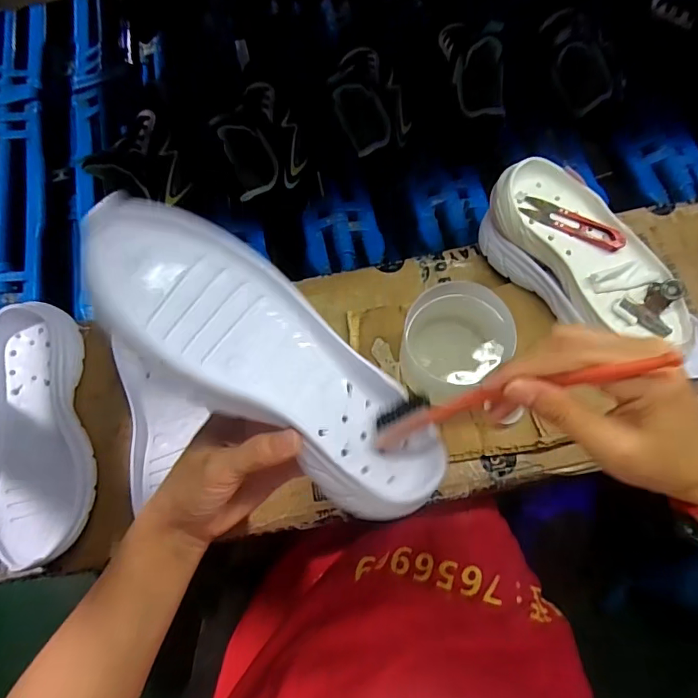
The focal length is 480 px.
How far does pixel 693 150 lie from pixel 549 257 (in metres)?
0.347

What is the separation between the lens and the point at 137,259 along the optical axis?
247 mm

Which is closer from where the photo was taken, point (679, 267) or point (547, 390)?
point (547, 390)

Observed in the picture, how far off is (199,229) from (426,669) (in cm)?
38.7

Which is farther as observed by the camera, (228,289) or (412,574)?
(412,574)

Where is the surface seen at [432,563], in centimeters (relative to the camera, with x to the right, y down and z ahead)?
(8.3, 21.3, 47.5)

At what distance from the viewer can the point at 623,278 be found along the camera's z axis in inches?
17.56

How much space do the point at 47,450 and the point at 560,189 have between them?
54.7cm

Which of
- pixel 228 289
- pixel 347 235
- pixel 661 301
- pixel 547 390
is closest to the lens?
pixel 547 390

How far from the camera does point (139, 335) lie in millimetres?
249

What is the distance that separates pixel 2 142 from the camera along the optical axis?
25.27 inches

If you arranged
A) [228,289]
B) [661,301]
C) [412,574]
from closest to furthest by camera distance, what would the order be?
[228,289]
[661,301]
[412,574]

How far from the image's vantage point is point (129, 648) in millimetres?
303

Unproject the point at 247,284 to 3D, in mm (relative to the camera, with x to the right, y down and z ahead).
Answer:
(-62, -39, 293)

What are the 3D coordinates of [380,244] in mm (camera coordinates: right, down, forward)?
(37, -126, 573)

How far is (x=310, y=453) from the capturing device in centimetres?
28.0

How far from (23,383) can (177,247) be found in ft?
1.049

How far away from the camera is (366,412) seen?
0.320 meters

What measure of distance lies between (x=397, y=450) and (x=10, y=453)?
380mm

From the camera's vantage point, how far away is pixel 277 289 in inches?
11.97

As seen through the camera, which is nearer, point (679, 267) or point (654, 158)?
point (679, 267)

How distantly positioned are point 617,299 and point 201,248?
0.374 meters

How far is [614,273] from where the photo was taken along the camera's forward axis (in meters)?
0.441
